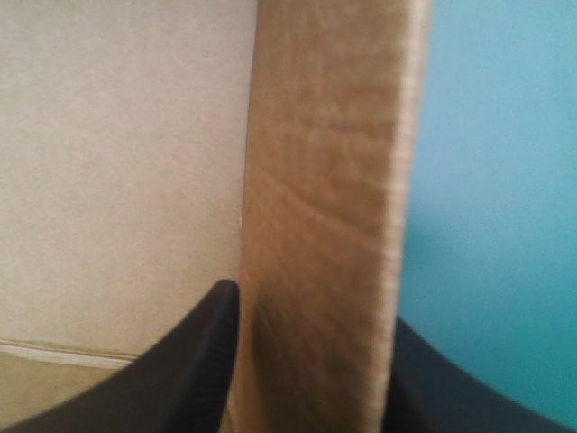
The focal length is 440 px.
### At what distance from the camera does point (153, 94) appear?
15.5 centimeters

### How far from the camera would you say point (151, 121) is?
16.0 centimeters

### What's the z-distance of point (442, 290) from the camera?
16.5 centimeters

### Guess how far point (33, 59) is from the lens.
15.8 centimeters

